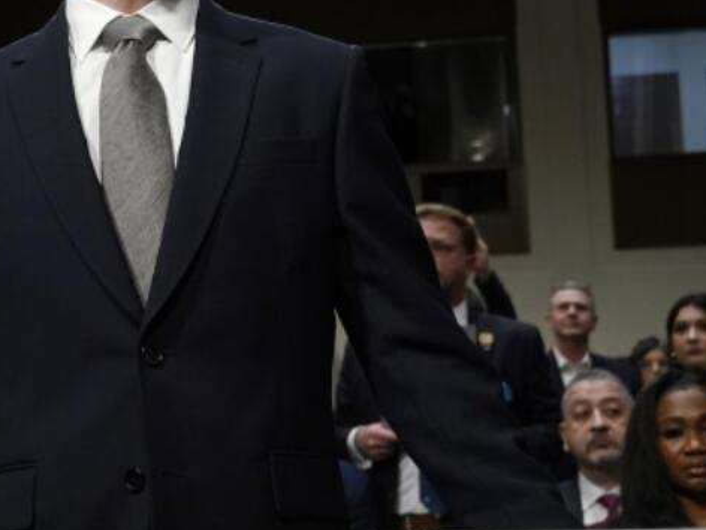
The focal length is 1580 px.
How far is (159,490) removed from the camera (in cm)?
125

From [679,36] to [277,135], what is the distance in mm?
8435

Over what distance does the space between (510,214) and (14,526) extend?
27.2ft

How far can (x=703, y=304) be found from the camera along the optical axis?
5463mm

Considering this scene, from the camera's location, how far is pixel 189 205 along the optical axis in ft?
4.30

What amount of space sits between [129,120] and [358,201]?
21 centimetres

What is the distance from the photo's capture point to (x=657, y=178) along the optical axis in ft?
30.5

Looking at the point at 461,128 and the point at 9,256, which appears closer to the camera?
the point at 9,256

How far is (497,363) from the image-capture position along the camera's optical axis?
4.41 metres

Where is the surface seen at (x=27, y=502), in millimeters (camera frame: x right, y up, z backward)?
(-258, -188, -1271)

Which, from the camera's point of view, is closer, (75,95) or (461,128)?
(75,95)

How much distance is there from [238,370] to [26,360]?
0.59 ft

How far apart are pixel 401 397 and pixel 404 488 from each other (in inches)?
123

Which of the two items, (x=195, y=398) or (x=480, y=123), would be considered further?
(x=480, y=123)

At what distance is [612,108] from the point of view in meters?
9.44

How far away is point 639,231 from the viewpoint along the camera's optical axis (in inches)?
365

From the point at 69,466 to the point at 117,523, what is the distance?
2.5 inches

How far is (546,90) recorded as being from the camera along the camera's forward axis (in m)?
9.45

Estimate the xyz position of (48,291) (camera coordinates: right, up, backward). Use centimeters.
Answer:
(-25, -2, -132)

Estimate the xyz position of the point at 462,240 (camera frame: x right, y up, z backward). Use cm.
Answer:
(31, 7, -442)

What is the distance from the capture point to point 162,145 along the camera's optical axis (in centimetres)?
135
